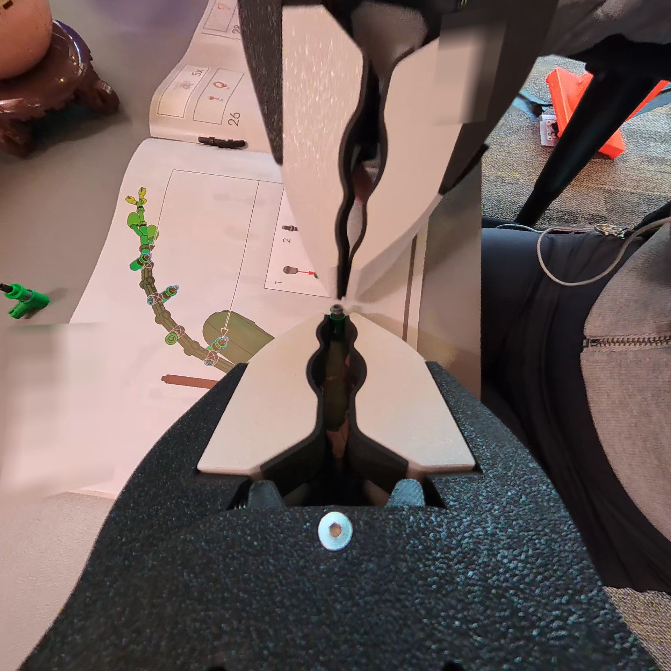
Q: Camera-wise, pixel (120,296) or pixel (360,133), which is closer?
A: pixel (360,133)
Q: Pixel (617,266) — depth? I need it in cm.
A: approx. 23.6 cm
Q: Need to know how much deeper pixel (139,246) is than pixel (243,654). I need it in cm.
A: approx. 12.0 cm
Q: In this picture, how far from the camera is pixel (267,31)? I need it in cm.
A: approx. 8.7 cm
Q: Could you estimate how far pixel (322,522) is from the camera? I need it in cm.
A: approx. 5.1 cm
